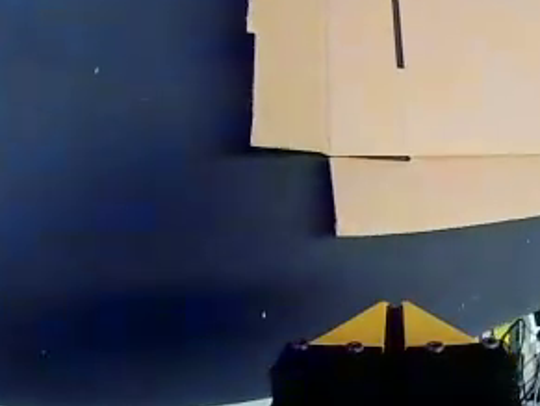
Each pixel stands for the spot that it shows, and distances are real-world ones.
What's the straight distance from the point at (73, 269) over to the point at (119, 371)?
approx 5.0 cm
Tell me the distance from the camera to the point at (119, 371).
About 16.7 cm from the camera.
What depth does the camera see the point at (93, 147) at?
Depth: 16.7 cm.
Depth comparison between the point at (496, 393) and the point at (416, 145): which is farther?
My answer is the point at (416, 145).
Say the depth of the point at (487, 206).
Its depth is about 18.0 cm.
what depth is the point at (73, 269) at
Looks like 16.5 cm.
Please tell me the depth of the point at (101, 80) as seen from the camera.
Somewhere near 16.8 cm.
